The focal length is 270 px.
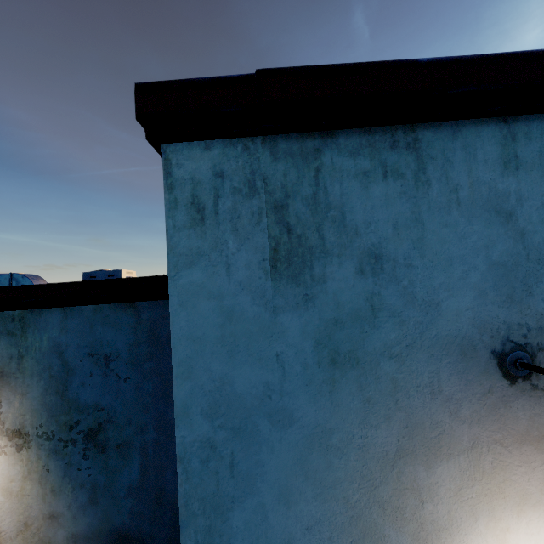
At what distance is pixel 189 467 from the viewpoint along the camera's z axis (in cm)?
127

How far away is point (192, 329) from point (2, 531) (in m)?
3.72

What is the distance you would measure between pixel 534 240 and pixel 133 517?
407 cm

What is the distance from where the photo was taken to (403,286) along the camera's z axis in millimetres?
1305

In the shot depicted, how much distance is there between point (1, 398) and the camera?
9.50ft

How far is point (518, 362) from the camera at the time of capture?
4.08 feet

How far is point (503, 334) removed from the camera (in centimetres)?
128

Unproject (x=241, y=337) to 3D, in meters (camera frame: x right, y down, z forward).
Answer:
(-0.14, 0.31, 1.30)

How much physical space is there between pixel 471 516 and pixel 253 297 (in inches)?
55.2

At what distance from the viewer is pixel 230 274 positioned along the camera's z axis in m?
1.32

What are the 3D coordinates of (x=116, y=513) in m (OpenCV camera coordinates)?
(-1.60, 2.49, 2.80)

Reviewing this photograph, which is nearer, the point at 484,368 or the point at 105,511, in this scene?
the point at 484,368

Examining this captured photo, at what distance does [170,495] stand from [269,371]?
2.59 metres

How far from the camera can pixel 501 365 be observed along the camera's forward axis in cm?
127

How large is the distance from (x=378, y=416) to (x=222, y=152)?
148cm

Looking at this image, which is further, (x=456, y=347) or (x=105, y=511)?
(x=105, y=511)

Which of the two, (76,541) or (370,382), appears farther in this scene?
(76,541)

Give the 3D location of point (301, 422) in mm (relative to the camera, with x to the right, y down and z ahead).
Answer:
(137, 703, 1274)

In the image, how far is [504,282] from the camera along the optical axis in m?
1.30

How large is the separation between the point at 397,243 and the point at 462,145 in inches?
23.2

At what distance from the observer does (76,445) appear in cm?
285
